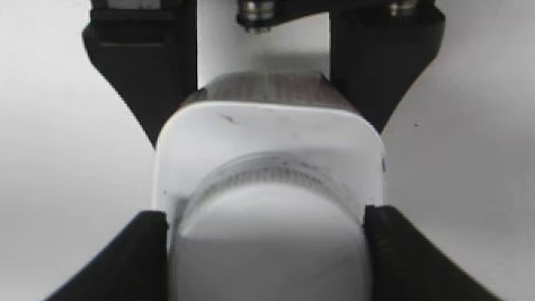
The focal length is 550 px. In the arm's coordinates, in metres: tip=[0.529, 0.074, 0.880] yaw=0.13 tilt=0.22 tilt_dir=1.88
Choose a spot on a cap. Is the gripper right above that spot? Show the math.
Cap: at (268, 268)
Where the gripper would land: (265, 250)
Offset right in the image ≈ 0.002 m
Offset up in the image ≈ 0.004 m
Image right, in the arm's axes = (cos(yaw), sin(yaw)) = (cos(0.13), sin(0.13)) = (0.992, 0.130)
Image up, in the arm's axes = (-sin(yaw), cos(yaw)) = (-0.130, 0.992)
Move = offset right * image right + offset up * image up = 0.002 * (0.992, 0.130) + 0.004 * (-0.130, 0.992) = (0.001, 0.004) m
Goal = tip + move = (0.529, 0.074) + (0.001, 0.004) = (0.530, 0.078) m
Length of the move = sqrt(0.001^2 + 0.004^2) = 0.004 m
Lined up (within 0.02 m)? 0.004 < 0.02, so yes
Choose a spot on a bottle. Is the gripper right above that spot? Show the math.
Bottle: at (268, 135)
Where the gripper would land: (265, 250)
Offset right in the image ≈ 0.001 m
Offset up in the image ≈ 0.022 m
Image right, in the arm's axes = (cos(yaw), sin(yaw)) = (cos(0.13), sin(0.13)) = (0.992, 0.130)
Image up, in the arm's axes = (-sin(yaw), cos(yaw)) = (-0.130, 0.992)
Move = offset right * image right + offset up * image up = 0.001 * (0.992, 0.130) + 0.022 * (-0.130, 0.992) = (-0.002, 0.022) m
Goal = tip + move = (0.529, 0.074) + (-0.002, 0.022) = (0.527, 0.096) m
Length of the move = sqrt((-0.002)^2 + 0.022^2) = 0.022 m
Lined up (within 0.02 m)? 0.022 >= 0.02, so no
